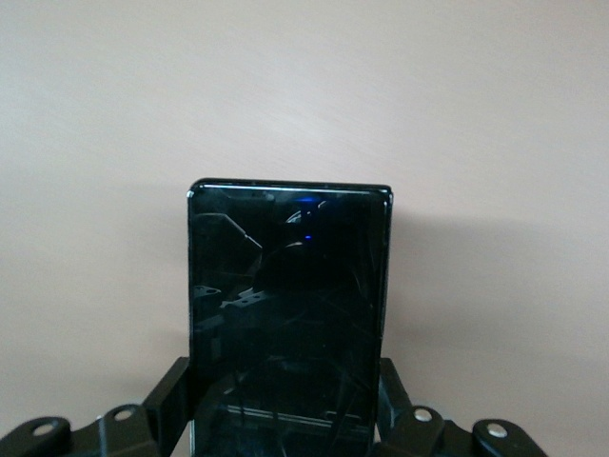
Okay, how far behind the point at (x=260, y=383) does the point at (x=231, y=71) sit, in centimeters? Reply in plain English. The point at (x=231, y=71) is farther by 5.6 centimetres.
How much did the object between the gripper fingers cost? The photo doesn't show its price, so I can't tell.
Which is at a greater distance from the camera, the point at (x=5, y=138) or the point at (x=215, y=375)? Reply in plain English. Farther: the point at (x=5, y=138)
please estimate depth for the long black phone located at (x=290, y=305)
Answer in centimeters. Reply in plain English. About 12.4 centimetres.
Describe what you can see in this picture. A dark, glossy rectangular object that looks like a phone stands upright between two black gripper fingers. Its surface shows reflections, including small spots of blue light. Behind it is a plain, pale surface with a soft shadow on the right.
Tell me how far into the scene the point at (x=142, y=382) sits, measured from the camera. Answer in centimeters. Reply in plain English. Around 21.1 centimetres.
